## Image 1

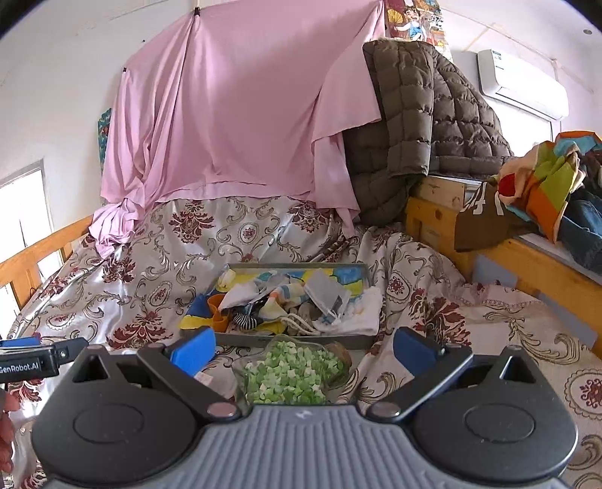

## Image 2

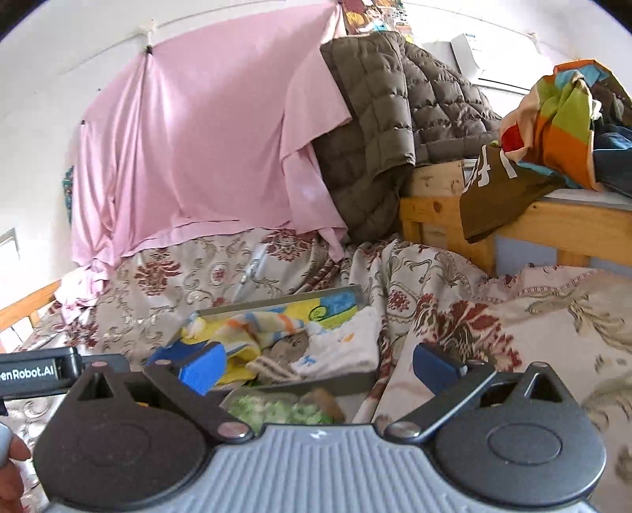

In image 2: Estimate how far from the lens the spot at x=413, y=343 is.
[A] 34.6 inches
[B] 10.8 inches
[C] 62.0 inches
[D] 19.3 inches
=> B
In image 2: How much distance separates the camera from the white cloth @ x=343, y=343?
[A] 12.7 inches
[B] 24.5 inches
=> A
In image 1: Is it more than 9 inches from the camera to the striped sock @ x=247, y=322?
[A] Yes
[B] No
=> A
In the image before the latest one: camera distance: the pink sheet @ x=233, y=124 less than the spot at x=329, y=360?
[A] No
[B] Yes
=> A
